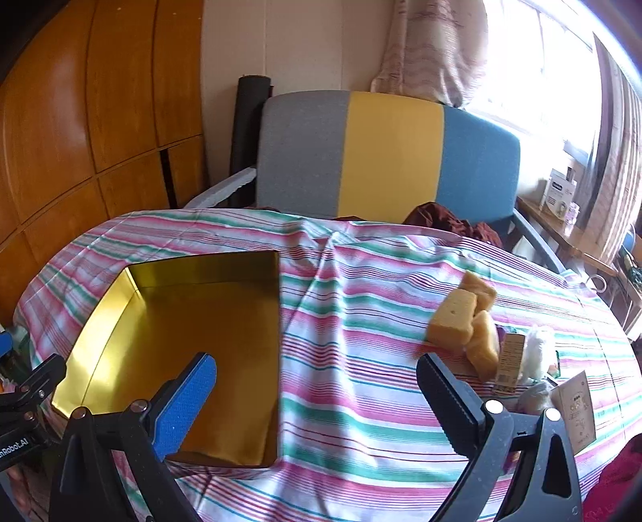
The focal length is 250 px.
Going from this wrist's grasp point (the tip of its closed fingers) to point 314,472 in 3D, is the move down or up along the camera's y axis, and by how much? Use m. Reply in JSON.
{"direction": "down", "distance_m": 0.131}

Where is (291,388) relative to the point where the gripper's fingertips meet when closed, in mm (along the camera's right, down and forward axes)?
(-26, 76, 110)

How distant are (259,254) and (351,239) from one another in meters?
0.21

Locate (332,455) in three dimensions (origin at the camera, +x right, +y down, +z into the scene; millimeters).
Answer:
(15, 153, 176)

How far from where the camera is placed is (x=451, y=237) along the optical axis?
18.46 inches

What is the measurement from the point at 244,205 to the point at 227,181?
0.726 feet

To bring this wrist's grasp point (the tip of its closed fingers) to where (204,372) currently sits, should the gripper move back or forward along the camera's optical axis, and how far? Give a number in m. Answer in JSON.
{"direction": "back", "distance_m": 0.032}

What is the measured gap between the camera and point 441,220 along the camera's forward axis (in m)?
0.62

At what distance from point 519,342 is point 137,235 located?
0.79m

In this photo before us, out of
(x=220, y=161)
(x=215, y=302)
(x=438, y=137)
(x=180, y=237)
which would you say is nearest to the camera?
(x=215, y=302)

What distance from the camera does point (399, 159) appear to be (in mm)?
813

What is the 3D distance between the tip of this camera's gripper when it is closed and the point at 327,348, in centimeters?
14.6

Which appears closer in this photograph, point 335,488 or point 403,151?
point 335,488

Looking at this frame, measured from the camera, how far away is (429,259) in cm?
41.6

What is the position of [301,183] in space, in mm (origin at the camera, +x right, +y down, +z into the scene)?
(-60, -398, 960)

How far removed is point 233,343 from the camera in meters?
0.28

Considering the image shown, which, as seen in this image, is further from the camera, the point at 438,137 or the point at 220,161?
the point at 220,161

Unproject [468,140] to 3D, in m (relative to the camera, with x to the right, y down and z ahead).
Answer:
(0.589, -0.540, 0.705)

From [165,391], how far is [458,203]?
1025 millimetres

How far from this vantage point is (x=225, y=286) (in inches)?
14.18

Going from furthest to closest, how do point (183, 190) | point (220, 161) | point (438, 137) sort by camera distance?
point (220, 161), point (183, 190), point (438, 137)

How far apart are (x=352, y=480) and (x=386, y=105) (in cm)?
105.1

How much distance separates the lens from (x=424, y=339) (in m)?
0.29

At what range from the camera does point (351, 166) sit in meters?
0.88

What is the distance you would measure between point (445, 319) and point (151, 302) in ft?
1.38

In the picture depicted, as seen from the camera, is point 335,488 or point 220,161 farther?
point 220,161

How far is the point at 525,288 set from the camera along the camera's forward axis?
14.91 inches
